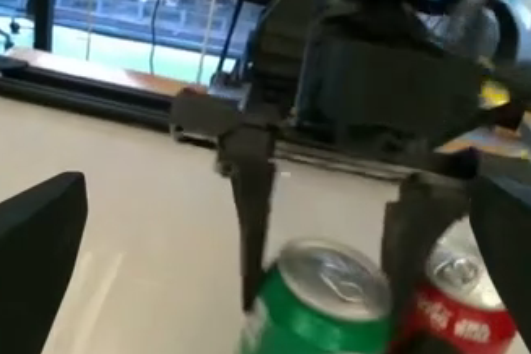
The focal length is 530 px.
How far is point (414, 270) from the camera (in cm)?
25.4
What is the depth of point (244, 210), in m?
0.252
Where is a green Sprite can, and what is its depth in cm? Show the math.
Position in the image: (315, 333)
Opposite edges: (253, 308), (383, 349)
Size in pixels = sqrt((383 - 253)^2 + (349 - 308)^2) = 136 px
Physical size ≈ 5.9 cm
Depth = focal length * physical size / size in pixels = 530 * 5.9 / 136 = 23.0 cm
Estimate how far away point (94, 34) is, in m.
3.182
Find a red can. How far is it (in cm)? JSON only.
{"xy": [457, 333], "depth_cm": 25.4}
